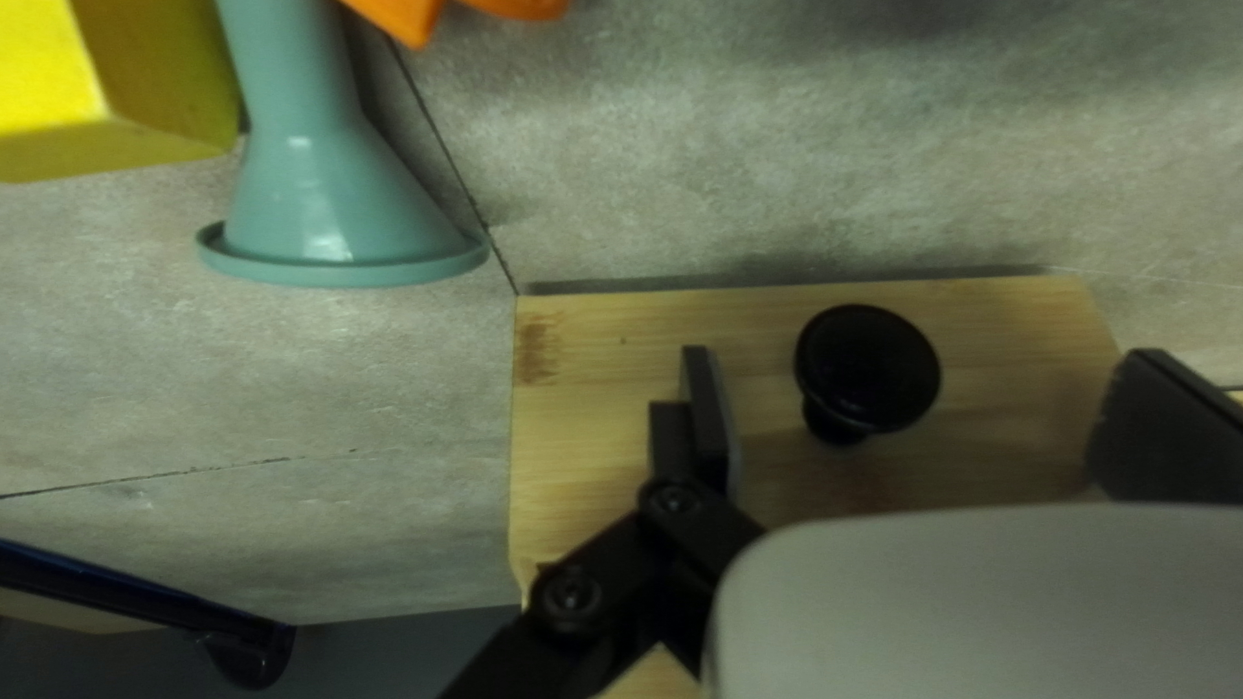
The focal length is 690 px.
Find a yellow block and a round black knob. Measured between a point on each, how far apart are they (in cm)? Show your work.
Yellow block: pixel (118, 86), depth ~ 9.1 cm
Round black knob: pixel (865, 358), depth ~ 15.8 cm
Offset across the image ~ 12.8 cm
Depth offset = 15.8 - 9.1 = 6.7 cm
Distance = sqrt(offset across the image**2 + depth offset**2) = sqrt(12.8**2 + 6.7**2) = 14.4 cm
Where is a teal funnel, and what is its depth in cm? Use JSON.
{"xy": [334, 224], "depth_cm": 11.8}
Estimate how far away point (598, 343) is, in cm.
17.7
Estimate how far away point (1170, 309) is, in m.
0.223
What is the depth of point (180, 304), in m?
0.192
